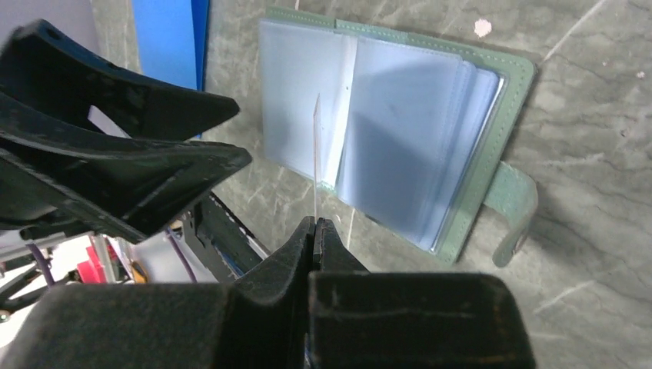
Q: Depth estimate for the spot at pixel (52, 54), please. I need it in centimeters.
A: 18.8 cm
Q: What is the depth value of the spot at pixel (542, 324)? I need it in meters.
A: 0.149 m
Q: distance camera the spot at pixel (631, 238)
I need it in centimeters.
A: 11.8 cm
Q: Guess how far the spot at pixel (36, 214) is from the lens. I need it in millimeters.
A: 192 mm
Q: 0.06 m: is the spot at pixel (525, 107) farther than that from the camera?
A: yes
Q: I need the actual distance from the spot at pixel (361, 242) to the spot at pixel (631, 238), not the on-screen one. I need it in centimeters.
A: 13.6 cm
